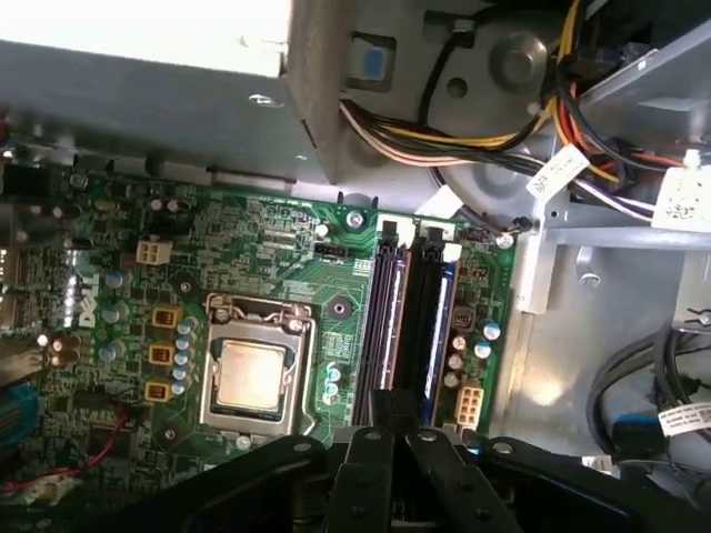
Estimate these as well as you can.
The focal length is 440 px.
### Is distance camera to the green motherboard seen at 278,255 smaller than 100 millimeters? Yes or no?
No

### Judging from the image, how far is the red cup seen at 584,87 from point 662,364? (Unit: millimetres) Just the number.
No red cup visible

